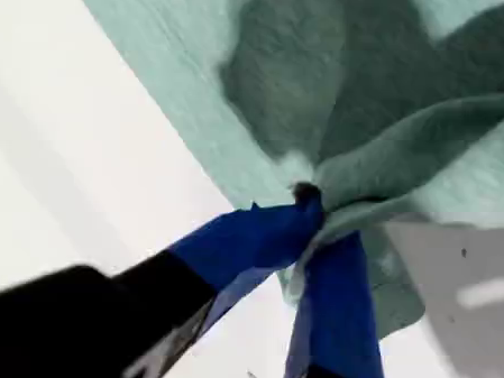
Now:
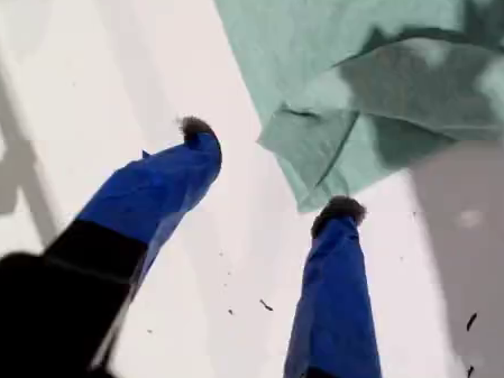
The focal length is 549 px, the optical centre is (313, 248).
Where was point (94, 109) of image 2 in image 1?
out of view
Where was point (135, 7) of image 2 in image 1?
out of view
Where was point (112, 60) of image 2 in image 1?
out of view
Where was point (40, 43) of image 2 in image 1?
out of view
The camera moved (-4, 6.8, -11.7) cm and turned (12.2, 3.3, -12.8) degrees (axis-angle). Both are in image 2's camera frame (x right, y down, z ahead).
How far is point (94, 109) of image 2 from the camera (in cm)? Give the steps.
Same point in image 1: out of view, so can't triangulate
Estimated depth ≈ 38.5 cm
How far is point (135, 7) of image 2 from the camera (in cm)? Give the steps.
Same point in image 1: out of view, so can't triangulate
Estimated depth ≈ 34.7 cm
